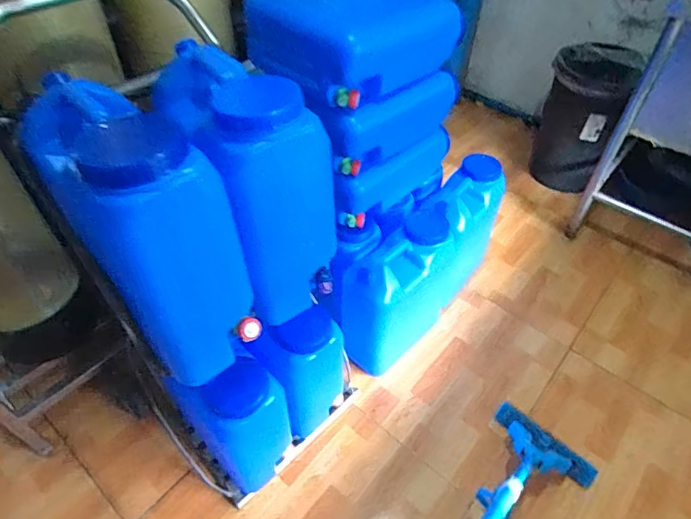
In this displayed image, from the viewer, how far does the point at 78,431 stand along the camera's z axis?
1.352 m

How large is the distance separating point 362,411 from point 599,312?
1053 mm

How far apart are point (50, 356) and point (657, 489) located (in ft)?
5.782

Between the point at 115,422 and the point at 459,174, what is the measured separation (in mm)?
1332

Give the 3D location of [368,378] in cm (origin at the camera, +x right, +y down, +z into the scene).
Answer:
(7.5, 37.8, 148.9)

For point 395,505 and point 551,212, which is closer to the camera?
point 395,505

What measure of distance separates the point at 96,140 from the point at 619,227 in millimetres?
2188

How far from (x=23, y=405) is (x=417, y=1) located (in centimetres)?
152.2

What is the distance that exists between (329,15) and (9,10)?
0.548 meters

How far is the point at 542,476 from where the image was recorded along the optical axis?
4.331ft

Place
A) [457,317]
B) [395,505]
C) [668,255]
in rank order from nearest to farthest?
[395,505] → [457,317] → [668,255]

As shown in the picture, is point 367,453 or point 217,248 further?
point 367,453

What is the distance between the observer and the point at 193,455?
129.9 cm

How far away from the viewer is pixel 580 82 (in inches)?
80.30

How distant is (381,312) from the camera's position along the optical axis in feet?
4.257

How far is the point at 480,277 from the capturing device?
6.125 feet

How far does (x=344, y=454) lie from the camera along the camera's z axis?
1.339 metres

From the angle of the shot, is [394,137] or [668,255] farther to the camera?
[668,255]

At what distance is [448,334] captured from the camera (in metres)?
1.636

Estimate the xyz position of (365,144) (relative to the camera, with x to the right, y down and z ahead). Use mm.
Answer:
(49, -277, 1127)

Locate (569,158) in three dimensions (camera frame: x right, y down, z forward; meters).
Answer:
(1.047, -0.474, 2.189)

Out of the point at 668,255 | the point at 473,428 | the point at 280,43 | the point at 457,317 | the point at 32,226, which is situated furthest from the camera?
the point at 668,255

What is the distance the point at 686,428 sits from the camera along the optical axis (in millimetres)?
1452
